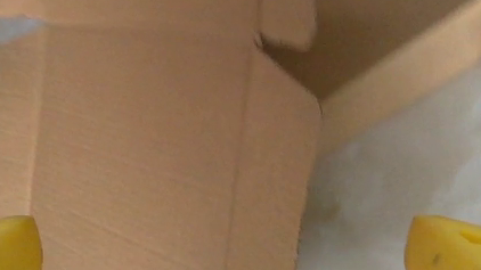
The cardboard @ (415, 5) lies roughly 5 inches from the fingertips.
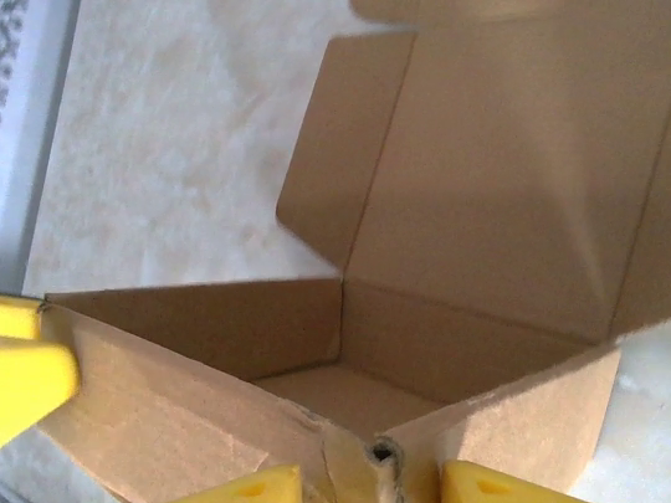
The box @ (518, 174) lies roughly 7 inches from the fingertips.
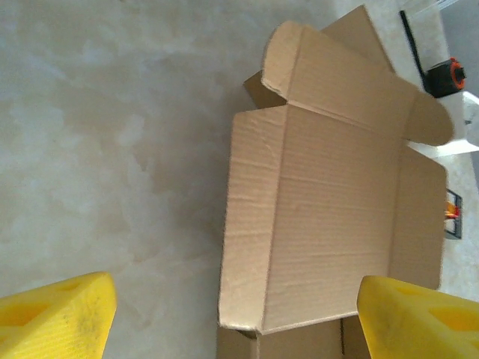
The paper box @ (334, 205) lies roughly 5 inches from the fingertips.
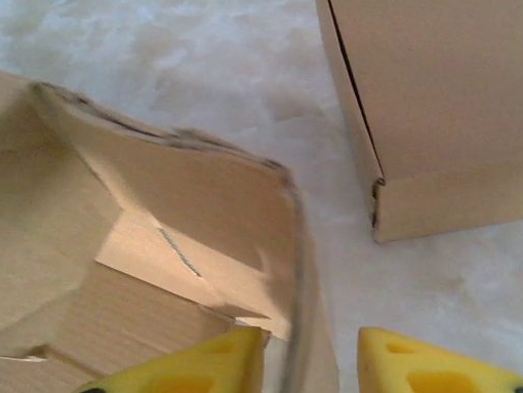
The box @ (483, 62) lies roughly 7 inches from the fingertips.
